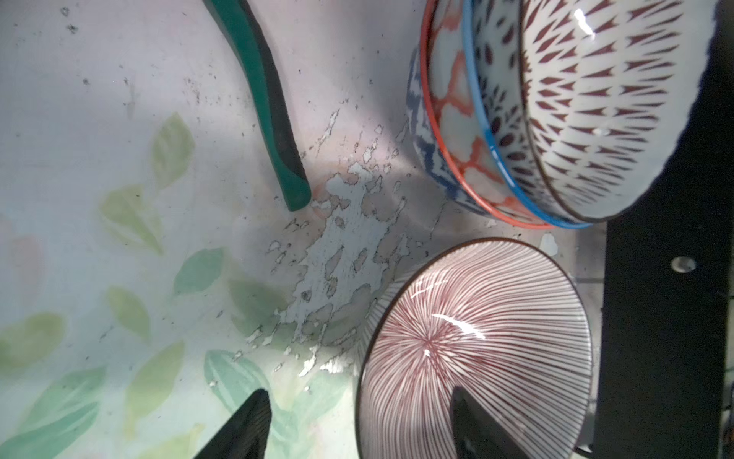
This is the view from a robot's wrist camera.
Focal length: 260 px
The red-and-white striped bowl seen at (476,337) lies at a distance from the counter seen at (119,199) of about 19.4 cm.
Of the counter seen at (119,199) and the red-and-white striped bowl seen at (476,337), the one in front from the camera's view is the counter.
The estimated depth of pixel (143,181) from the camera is 11.7 cm.
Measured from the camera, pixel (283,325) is 13.7 cm away.
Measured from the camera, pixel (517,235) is 18.2 cm away.
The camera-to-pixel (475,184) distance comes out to 9.5 cm.
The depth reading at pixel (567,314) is 12.0 cm.
